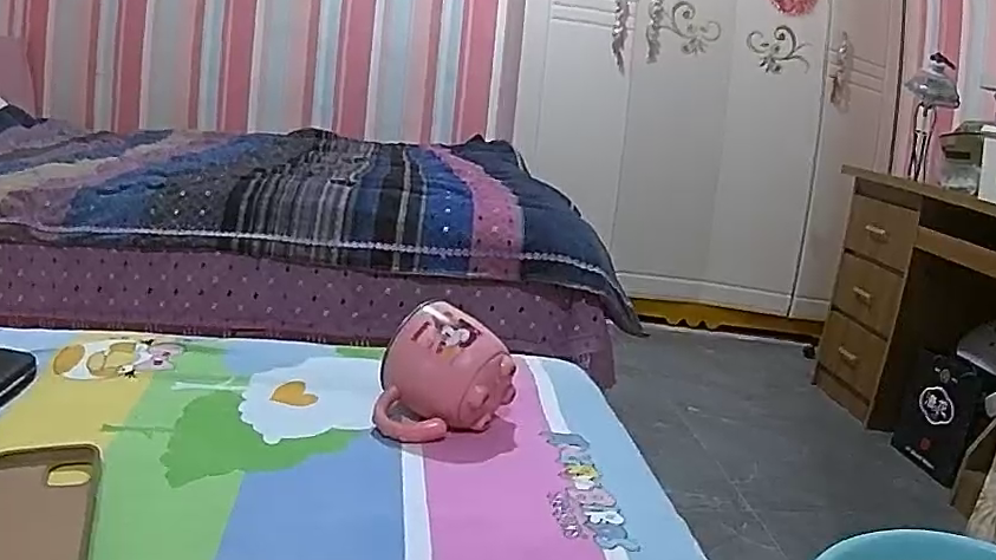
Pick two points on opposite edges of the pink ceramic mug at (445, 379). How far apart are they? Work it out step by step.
Real size ~ 9.6 cm
Edge pixels: (410, 444), (479, 320)
Size in the image = sqrt((479 - 410)**2 + (444 - 320)**2) = 142 px
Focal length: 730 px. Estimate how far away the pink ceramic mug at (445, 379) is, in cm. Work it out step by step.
Depth = focal length * real size / size in the image = 730 * 9.6 / 142 = 49.4 cm
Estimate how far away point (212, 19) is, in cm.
284.6
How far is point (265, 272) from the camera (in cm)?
122.7
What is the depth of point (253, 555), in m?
0.351
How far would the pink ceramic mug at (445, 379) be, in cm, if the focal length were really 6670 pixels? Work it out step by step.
Depth = focal length * real size / size in the image = 6670 * 9.6 / 142 = 450.9 cm
